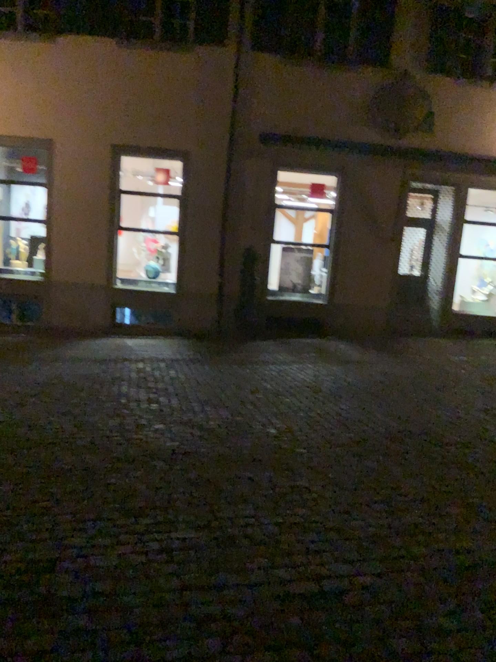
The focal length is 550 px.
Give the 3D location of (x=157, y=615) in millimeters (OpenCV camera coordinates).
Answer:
(-402, 1311, 2490)

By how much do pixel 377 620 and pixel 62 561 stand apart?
5.33ft

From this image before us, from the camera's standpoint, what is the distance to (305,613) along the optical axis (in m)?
2.56

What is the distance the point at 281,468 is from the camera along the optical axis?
4.47 meters

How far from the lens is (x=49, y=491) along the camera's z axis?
386 cm

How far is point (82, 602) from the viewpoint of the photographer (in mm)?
2578

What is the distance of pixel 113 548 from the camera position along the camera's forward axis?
308 centimetres

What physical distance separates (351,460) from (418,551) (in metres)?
1.54

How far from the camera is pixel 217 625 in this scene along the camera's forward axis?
244 cm

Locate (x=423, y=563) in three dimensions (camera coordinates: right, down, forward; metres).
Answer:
(0.96, 1.30, 3.00)

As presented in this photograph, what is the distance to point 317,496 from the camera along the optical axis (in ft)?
12.8

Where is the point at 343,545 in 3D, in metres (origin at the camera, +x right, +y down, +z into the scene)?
(0.56, 1.28, 3.19)

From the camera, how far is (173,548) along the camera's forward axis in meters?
3.11

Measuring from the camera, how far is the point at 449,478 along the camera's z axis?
4.31 meters
